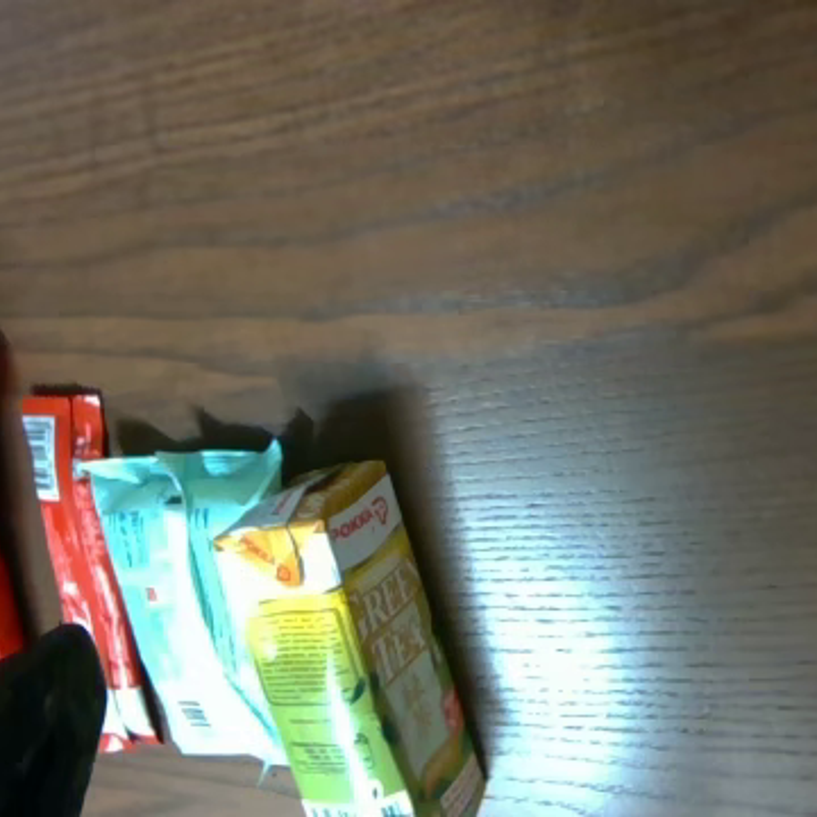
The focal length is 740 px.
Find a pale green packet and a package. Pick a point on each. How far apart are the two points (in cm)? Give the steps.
Pale green packet: pixel (173, 498), depth: about 25.2 cm
Package: pixel (314, 552), depth: about 20.8 cm
Offset in the image plane: about 5.8 cm
Depth offset = 25.2 - 20.8 = 4.4 cm
Total distance = sqrt(offset in the image plane^2 + depth offset^2) = sqrt(5.8^2 + 4.4^2) = 7.3 cm
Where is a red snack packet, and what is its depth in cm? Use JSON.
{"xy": [62, 420], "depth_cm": 28.1}
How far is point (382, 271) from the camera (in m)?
0.24
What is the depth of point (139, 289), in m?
0.27
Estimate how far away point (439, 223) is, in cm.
23.1
